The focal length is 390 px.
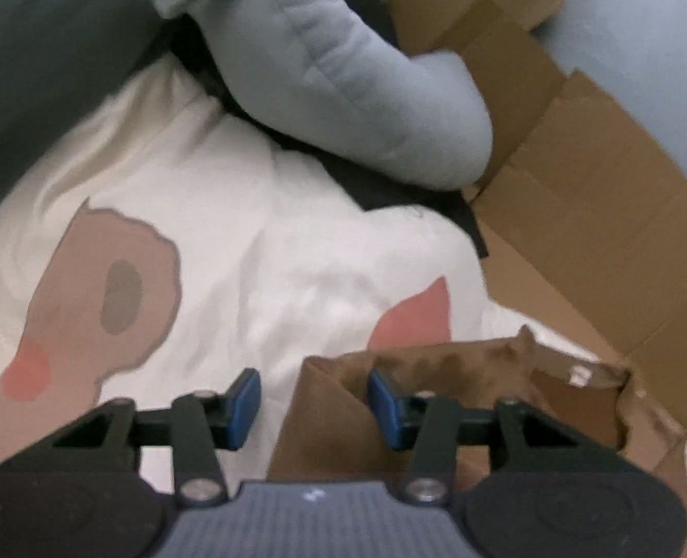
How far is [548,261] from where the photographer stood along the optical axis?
409 millimetres

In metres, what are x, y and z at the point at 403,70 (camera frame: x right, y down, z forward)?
(0.036, -0.117, 0.189)

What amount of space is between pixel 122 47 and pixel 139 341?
15.4 centimetres

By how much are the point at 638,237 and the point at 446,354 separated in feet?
1.05

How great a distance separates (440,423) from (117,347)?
142 millimetres

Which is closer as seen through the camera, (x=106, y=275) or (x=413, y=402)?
(x=413, y=402)

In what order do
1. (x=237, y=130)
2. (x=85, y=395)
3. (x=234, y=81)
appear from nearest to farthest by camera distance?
(x=85, y=395) → (x=234, y=81) → (x=237, y=130)

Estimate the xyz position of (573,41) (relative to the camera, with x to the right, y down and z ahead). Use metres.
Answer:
(0.243, -0.243, 0.281)

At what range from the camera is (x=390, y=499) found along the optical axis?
54 mm

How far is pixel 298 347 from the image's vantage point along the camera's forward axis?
0.17 meters

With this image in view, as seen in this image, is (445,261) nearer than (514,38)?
Yes

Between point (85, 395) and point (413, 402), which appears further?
point (85, 395)

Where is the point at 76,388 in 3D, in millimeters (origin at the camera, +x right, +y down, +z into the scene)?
(-125, 52, 141)

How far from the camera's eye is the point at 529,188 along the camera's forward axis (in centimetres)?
38.4

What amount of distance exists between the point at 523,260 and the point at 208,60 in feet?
1.28

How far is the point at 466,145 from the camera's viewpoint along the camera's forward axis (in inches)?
9.60

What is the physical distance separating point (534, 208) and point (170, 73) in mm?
384

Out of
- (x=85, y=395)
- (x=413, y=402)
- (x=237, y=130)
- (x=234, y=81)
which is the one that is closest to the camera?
(x=413, y=402)

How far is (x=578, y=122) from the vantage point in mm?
312

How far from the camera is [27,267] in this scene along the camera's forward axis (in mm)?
139

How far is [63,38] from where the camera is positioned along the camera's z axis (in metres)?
0.11

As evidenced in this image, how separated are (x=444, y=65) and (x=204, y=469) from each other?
1.023 ft

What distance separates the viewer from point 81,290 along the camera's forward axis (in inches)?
5.81
